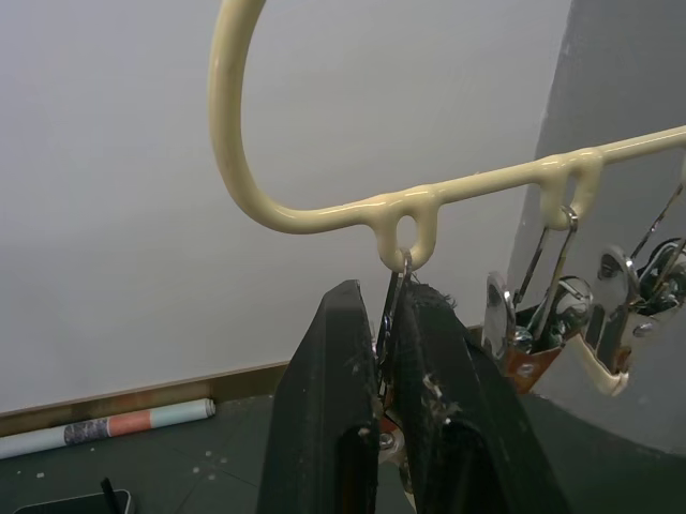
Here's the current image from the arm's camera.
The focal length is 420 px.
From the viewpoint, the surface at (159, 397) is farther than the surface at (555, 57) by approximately 8 inches.
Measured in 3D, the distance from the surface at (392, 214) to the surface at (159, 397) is 43 inches.
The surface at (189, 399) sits 41 inches from the camera.
